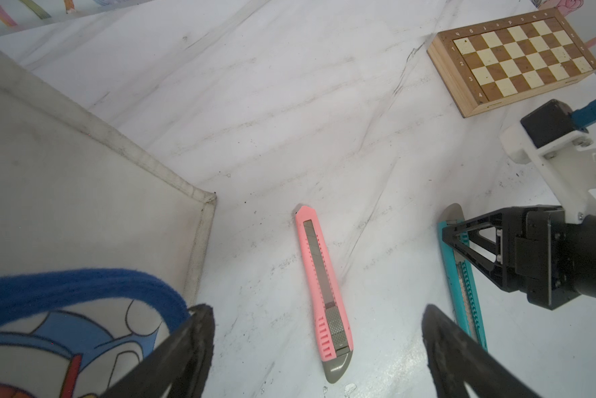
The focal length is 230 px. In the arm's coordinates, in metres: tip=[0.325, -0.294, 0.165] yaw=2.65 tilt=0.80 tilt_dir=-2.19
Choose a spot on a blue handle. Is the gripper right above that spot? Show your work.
Blue handle: at (87, 288)
Going straight down, the gripper lands at: (301, 291)
Gap right in the picture: about -0.095 m
Gap up in the picture: about 0.013 m
Picture right, in the arm's axes = (cos(yaw), sin(yaw)) = (cos(2.65), sin(2.65)) = (-0.882, 0.472)
Picture up, in the arm's axes = (-sin(yaw), cos(yaw)) = (-0.472, -0.882)
Move = gap right * picture right + gap up * picture up = -0.095 * (-0.882, 0.472) + 0.013 * (-0.472, -0.882) = (0.078, -0.056) m
New position = tip + move = (0.325, -0.294) + (0.078, -0.056) = (0.403, -0.350) m
Distance to move = sqrt(0.078^2 + (-0.056)^2) = 0.096 m
Lined up (within 0.02 m)? 0.096 >= 0.02, so no
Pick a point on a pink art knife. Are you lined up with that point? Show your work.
Pink art knife: at (323, 284)
Going straight down, the gripper lands at: (301, 291)
Gap right in the picture: about 0.022 m
Gap up in the picture: about 0.006 m
Picture right, in the arm's axes = (cos(yaw), sin(yaw)) = (cos(2.65), sin(2.65)) = (-0.882, 0.472)
Picture up, in the arm's axes = (-sin(yaw), cos(yaw)) = (-0.472, -0.882)
Move = gap right * picture right + gap up * picture up = 0.022 * (-0.882, 0.472) + 0.006 * (-0.472, -0.882) = (-0.022, 0.005) m
New position = tip + move = (0.325, -0.294) + (-0.022, 0.005) = (0.303, -0.289) m
Distance to move = sqrt((-0.022)^2 + 0.005^2) = 0.023 m
Lined up (within 0.02 m)? 0.023 >= 0.02, so no
